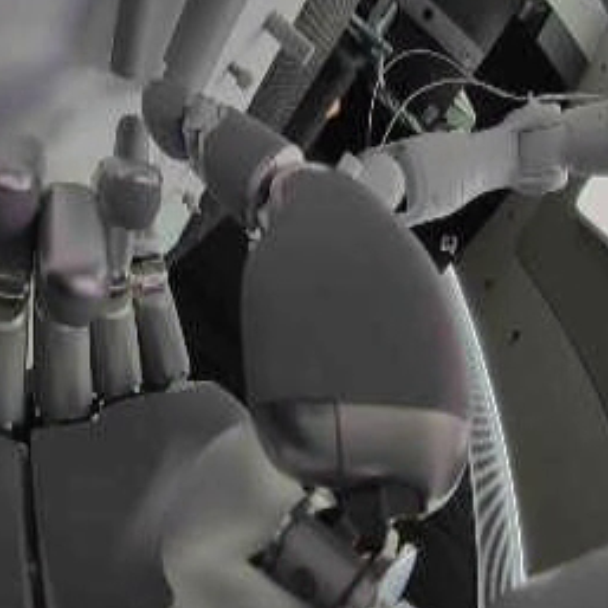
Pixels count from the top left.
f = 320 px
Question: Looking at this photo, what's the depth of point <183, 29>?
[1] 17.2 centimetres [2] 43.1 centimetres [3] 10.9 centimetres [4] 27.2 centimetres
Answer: 3

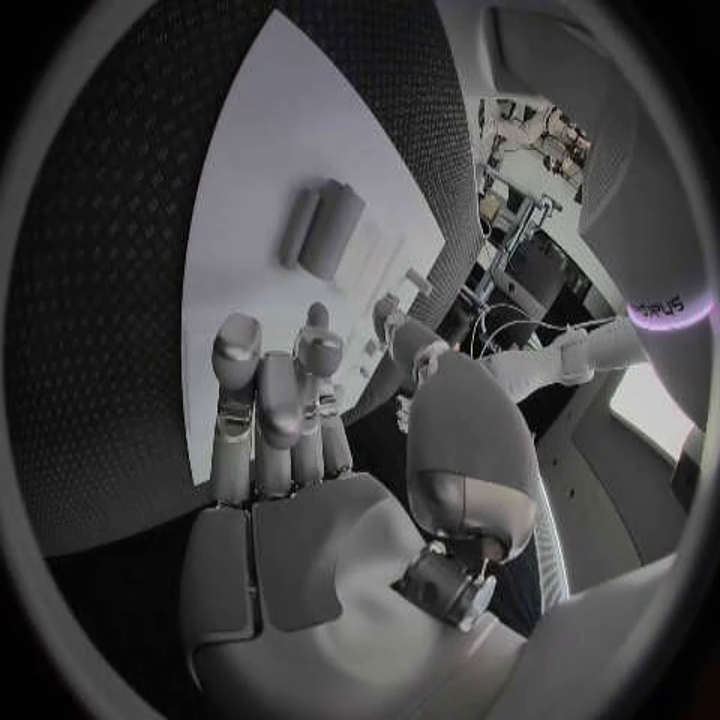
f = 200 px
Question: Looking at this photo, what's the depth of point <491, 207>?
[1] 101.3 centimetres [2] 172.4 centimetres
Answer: 1

